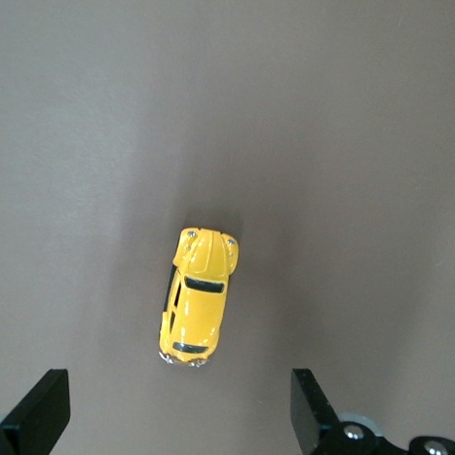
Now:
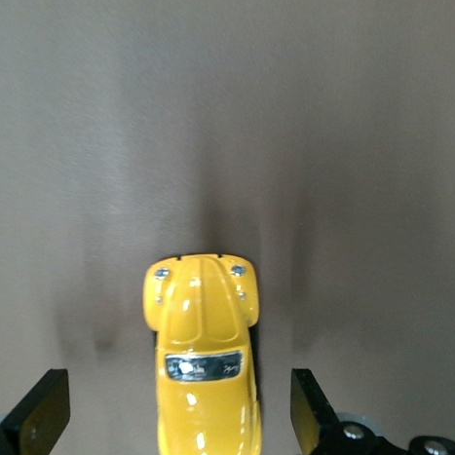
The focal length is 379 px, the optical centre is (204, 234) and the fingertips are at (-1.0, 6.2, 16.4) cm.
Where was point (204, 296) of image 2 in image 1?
[211, 251]
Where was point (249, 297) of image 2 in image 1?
[233, 258]
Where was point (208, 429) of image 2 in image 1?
[194, 323]
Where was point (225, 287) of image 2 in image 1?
[223, 250]
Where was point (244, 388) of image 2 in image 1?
[221, 302]
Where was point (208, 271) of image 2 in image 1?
[216, 239]
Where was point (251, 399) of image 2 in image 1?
[221, 311]
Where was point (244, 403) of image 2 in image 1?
[218, 313]
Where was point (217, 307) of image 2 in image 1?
[217, 258]
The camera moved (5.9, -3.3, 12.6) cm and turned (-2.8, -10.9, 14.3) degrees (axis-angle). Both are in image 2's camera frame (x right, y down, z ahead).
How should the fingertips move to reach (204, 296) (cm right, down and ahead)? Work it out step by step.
In image 1: (211, 251)
Lens distortion: small
Without the rotation = (211, 251) rotated by (2.8, 10.9, -14.3) degrees = (285, 221)
Shift in x = 285 - 204 = 81 px
Pixels from centre = 285 - 204 = 81 px
Depth = (focal length * move right - pixels from centre * move ahead) / shift = (379 * 5.9 - 81 * 12.6) / 81 = (2236.1 - 1020.6) / 81 = 1215.5 / 81 = 15.0 cm
Right of the camera = (x - centre x) * depth / focal length = (204 - 204) * 15.0 / 379 = 0.0 cm
Down from the camera = (y - centre y) * depth / focal length = (296 - 234) * 15.0 / 379 = 2.5 cm
From the fingertips = (right, down, depth) - fingertips = (0.0, 2.5, 15.0) - (-1.0, 6.2, 16.4) = (1.0, -3.7, -1.4) cm
Is that point where the fingertips would close? no
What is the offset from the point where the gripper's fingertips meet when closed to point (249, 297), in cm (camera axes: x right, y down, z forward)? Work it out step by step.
In image 1: (233, 258)
Lens distortion: small
Without the rotation = (233, 258) rotated by (2.8, 10.9, -14.3) degrees = (310, 223)
Shift in y = 223 - 297 = -74 px
Pixels from centre = 223 - 234 = -11 px
Depth = (focal length * move down - pixels from centre * move ahead) / shift = (379 * (-3.3) - (-11) * 12.6) / (-74) = (-1250.7 - (-138.6)) / (-74) = -1112.1 / (-74) = 15.0 cm
Right of the camera = (x - centre x) * depth / focal length = (249 - 204) * 15.0 / 379 = 1.8 cm
Down from the camera = (y - centre y) * depth / focal length = (297 - 234) * 15.0 / 379 = 2.5 cm
From the fingertips = (right, down, depth) - fingertips = (1.8, 2.5, 15.0) - (-1.0, 6.2, 16.4) = (2.8, -3.7, -1.4) cm
Is that point where the fingertips would close? no
